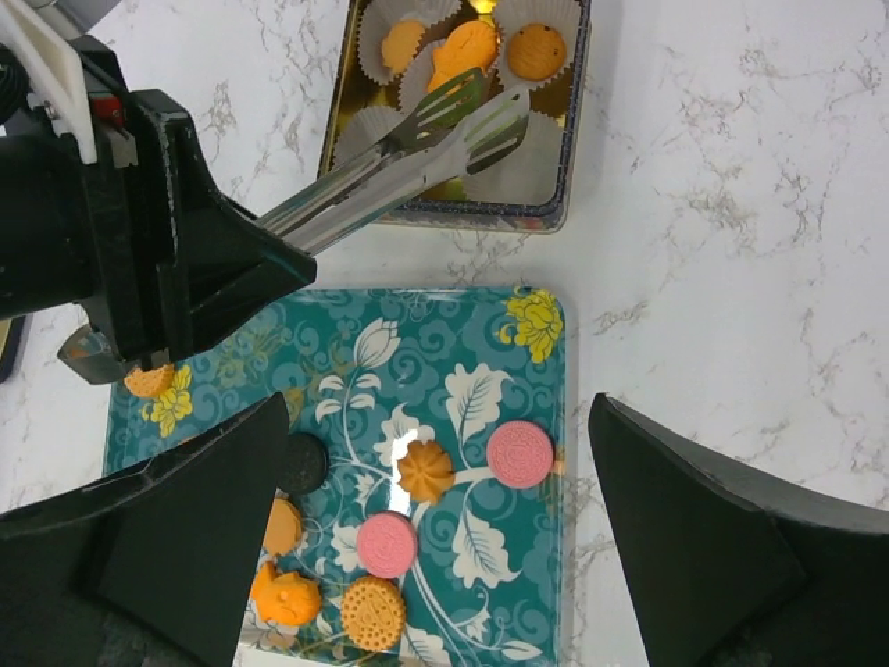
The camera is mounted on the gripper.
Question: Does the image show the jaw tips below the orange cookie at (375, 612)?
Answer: no

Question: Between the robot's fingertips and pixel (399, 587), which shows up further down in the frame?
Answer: pixel (399, 587)

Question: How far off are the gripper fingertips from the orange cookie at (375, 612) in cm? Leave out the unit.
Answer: 28.4

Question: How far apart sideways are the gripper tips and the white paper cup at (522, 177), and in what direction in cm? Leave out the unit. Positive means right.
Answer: 6.0

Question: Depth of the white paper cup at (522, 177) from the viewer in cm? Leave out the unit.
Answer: 37.6

